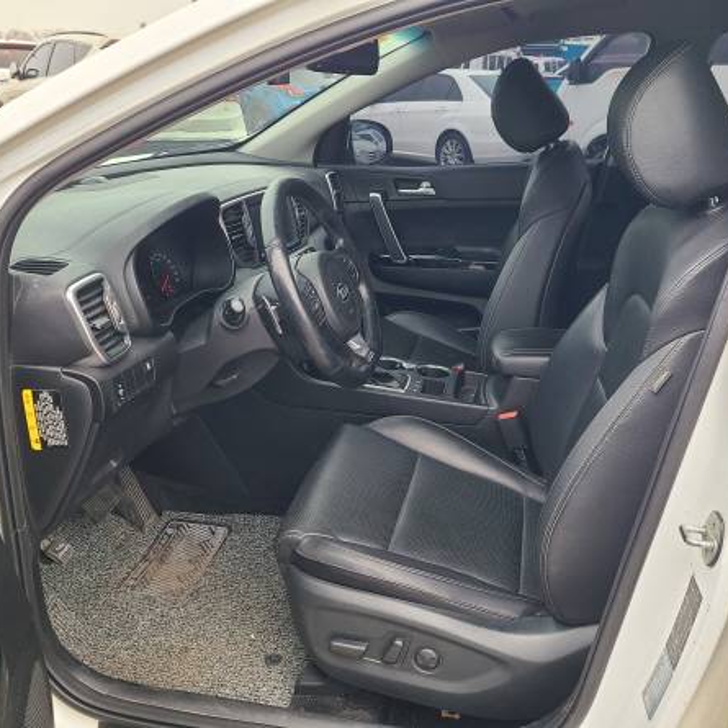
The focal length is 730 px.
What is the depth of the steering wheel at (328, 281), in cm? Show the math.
Endpoints: (287, 176), (354, 386)
Real size ≈ 37.9 cm
Apparent size = √((354 - 287)² + (386 - 176)²) = 220 px
Depth = focal length · real size / apparent size = 730 · 37.9 / 220 = 125.8 cm
